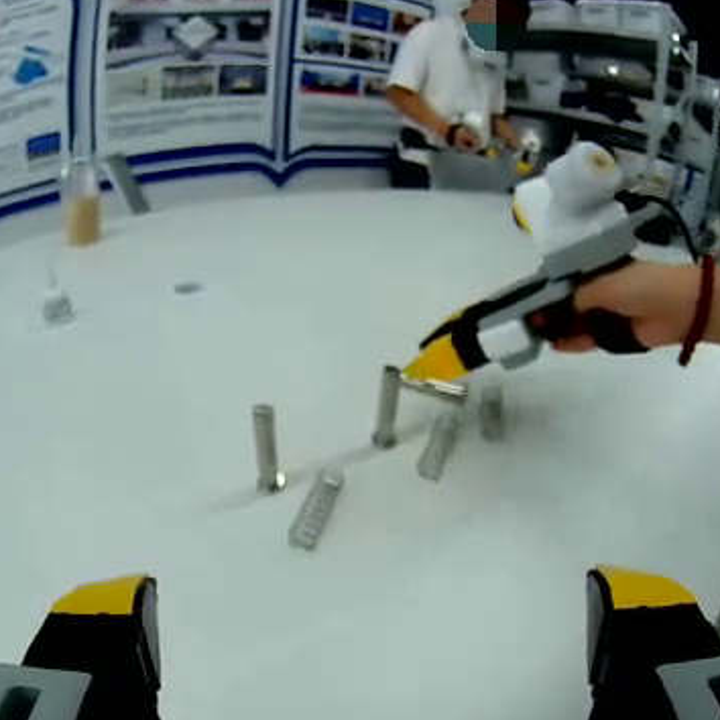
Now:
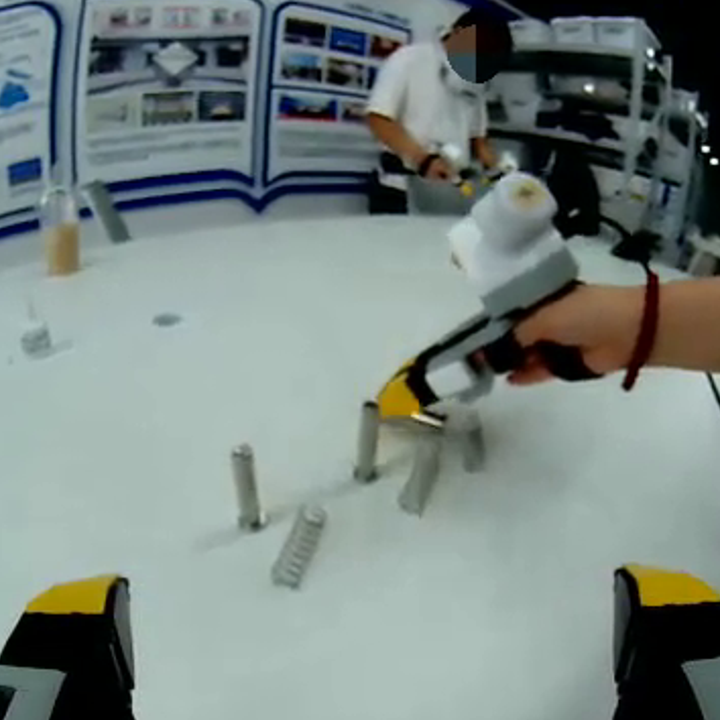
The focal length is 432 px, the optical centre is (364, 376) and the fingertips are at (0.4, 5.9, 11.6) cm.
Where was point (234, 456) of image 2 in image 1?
[255, 416]
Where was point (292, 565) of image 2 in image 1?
[309, 527]
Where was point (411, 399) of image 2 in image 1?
[454, 360]
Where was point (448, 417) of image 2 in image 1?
[469, 387]
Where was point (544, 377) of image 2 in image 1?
[587, 347]
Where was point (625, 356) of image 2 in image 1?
[681, 331]
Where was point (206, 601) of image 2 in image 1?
[222, 563]
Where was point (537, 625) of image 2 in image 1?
[547, 599]
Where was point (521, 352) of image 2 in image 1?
[575, 318]
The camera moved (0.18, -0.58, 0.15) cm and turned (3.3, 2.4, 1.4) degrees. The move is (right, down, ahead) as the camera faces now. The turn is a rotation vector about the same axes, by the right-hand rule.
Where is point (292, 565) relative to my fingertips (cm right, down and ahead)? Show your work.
Same point in image 1: (309, 527)
Lens distortion: too large to triangulate
Depth by eye ≈ 21.5 cm
Right of the camera ≈ -3.9 cm
Down from the camera ≈ 10.2 cm
Offset = (right, down, depth) - fingertips = (-3.9, 10.2, 21.5) - (0.4, 5.9, 11.6) = (-4.3, 4.3, 9.9) cm
Between the fingers? no
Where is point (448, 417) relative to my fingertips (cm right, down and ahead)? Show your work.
Same point in image 1: (469, 387)
Lens distortion: small
With the camera's turn undone = (469, 387) rotated by (-3.3, -2.4, -1.4) degrees = (451, 409)
Shift in y = 409 - 417 = -8 px, too small to triangulate
Depth by eye ≈ 34.1 cm
Right of the camera = (x - centre x) * depth / focal length = (448 - 364) * 34.1 / 432 = 6.6 cm
Down from the camera = (y - centre y) * depth / focal length = (417 - 376) * 34.1 / 432 = 3.2 cm
Offset = (right, down, depth) - fingertips = (6.6, 3.2, 34.1) - (0.4, 5.9, 11.6) = (6.2, -2.7, 22.5) cm
Between the fingers? no
